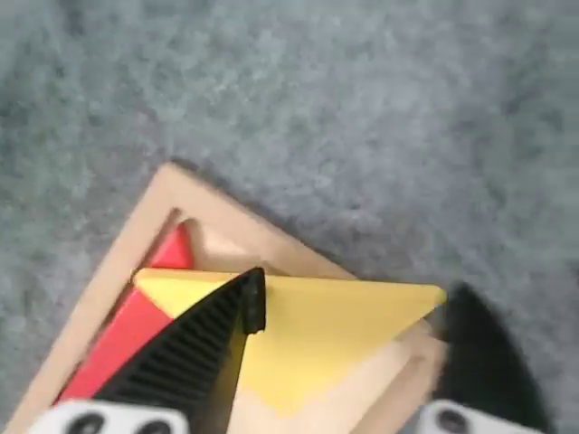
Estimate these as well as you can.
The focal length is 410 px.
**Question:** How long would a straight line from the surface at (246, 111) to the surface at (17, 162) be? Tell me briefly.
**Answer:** Straight line: 78 millimeters.

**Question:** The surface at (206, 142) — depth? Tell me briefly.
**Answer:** I'd estimate 136 millimeters.

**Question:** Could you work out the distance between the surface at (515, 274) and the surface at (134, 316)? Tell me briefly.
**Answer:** My estimate is 138 millimeters.

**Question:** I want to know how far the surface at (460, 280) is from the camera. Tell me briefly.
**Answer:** Maybe 152 millimeters.

